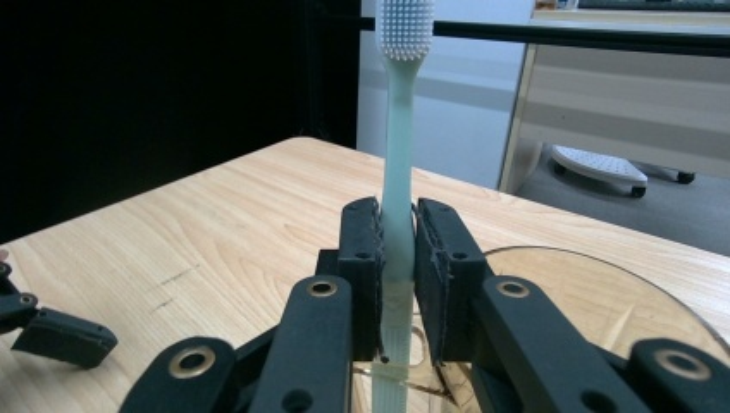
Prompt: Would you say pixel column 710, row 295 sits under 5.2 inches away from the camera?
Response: No

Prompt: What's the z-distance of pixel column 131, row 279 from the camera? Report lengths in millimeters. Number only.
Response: 270

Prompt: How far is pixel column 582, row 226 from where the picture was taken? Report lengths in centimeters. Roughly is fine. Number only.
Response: 34

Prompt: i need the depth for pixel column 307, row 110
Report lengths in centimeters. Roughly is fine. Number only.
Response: 148

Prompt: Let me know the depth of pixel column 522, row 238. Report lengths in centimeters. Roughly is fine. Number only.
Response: 32

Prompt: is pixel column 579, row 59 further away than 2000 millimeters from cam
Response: No

